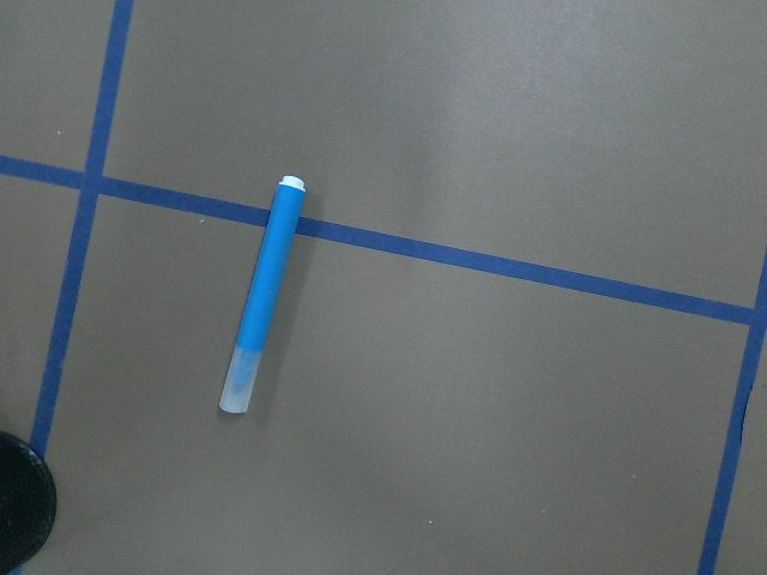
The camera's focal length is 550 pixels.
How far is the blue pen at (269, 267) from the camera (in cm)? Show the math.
Real size ≈ 13.4 cm
Edges: (231, 412), (294, 177)
Apparent size = √((294 − 231)² + (412 − 177)²) = 243 px
Depth = focal length × real size ÷ apparent size = 550 × 13.4 ÷ 243 = 30.3 cm
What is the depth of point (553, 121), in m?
0.319
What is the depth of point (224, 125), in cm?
31.2
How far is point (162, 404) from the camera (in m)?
0.313
